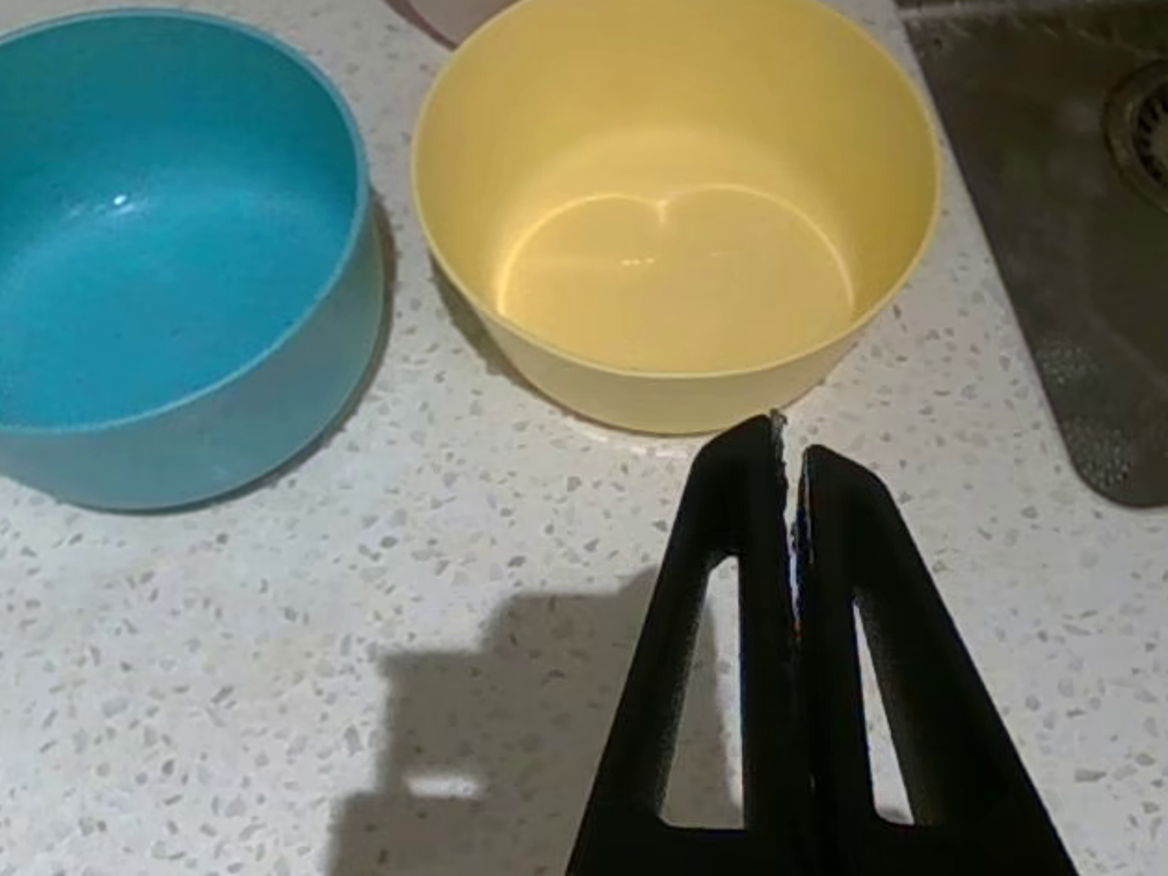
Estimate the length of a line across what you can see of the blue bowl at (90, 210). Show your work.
Actual span ≈ 11.6 cm
Edge pixels: (58, 20), (143, 513)
Apparent span = sqrt((143 - 58)^2 + (513 - 20)^2) = 500 px
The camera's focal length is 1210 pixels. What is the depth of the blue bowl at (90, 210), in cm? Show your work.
Distance from the camera = focal length * actual span / apparent span = 1210 * 11.6 / 500 = 28.1 cm
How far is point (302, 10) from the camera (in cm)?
34.6
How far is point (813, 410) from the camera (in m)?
0.29
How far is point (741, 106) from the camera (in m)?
0.31
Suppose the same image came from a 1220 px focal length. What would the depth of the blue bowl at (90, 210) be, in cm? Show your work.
Distance from the camera = focal length * actual span / apparent span = 1220 * 11.6 / 500 = 28.3 cm
